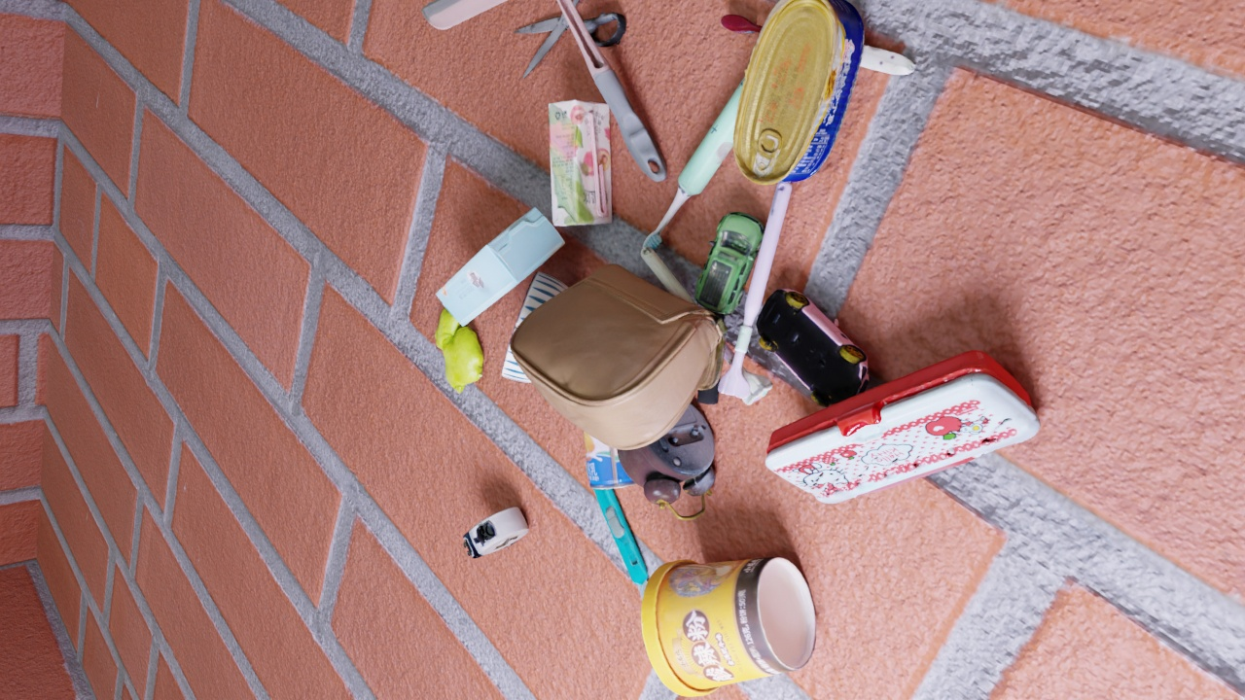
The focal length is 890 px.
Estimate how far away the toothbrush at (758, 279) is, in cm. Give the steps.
Edges: (777, 184), (734, 397)
Physical size parallel to the image plane ≈ 18.4 cm
Size in the image = √((777 − 734)² + (397 − 184)²) = 217 px
Distance from the camera = focal length × physical size / size in the image = 890 × 18.4 / 217 = 75.5 cm
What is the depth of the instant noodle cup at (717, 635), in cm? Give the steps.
Edges: (641, 626), (815, 626)
Physical size parallel to the image plane ≈ 15.1 cm
Size in the image = 815 − 641 = 174 px
Distance from the camera = focal length × physical size / size in the image = 890 × 15.1 / 174 = 77.2 cm
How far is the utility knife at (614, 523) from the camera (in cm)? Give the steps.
Edges: (603, 458), (645, 589)
Physical size parallel to the image plane ≈ 14.4 cm
Size in the image = √((645 − 603)² + (589 − 458)²) = 138 px
Distance from the camera = focal length × physical size / size in the image = 890 × 14.4 / 138 = 92.9 cm
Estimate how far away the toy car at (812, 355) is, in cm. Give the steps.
Edges: (766, 299), (860, 392)
Physical size parallel to the image plane ≈ 10.9 cm
Size in the image = √((860 − 766)² + (392 − 299)²) = 132 px
Distance from the camera = focal length × physical size / size in the image = 890 × 10.9 / 132 = 73.5 cm
